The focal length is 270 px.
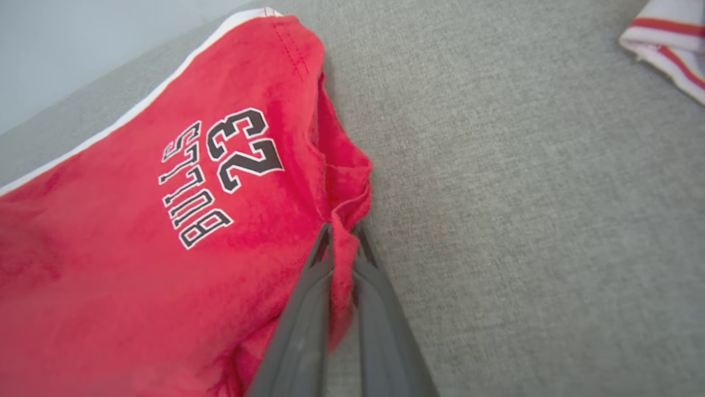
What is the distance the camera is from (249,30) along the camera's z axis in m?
0.130

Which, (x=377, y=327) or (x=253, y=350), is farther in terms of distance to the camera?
(x=253, y=350)

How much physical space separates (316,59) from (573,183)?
11.4cm

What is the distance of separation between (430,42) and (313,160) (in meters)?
0.089

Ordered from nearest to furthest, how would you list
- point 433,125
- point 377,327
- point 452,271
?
point 377,327 < point 452,271 < point 433,125

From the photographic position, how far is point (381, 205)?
0.108 metres

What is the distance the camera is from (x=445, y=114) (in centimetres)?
11.5

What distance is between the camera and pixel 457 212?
3.93 inches

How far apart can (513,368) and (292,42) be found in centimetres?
15.5

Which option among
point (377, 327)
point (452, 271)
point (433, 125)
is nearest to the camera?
point (377, 327)

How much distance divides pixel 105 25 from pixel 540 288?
51.9 cm

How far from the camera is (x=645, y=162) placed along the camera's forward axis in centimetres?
8.9

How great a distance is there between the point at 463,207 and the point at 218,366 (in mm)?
107

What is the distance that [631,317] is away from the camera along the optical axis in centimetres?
7.6

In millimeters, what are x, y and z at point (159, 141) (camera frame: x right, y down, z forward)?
(-99, -28, 137)

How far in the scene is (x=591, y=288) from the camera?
8.2cm

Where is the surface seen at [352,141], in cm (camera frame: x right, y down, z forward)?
(0.1, -2.5, 12.2)

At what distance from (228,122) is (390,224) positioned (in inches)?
3.28

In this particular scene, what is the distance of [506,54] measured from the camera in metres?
0.119

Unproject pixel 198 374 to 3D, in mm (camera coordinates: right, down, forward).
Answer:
(-56, 65, 96)

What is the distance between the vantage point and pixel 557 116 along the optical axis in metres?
0.102

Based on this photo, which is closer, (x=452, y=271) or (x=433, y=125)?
(x=452, y=271)

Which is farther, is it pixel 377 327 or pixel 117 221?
pixel 117 221
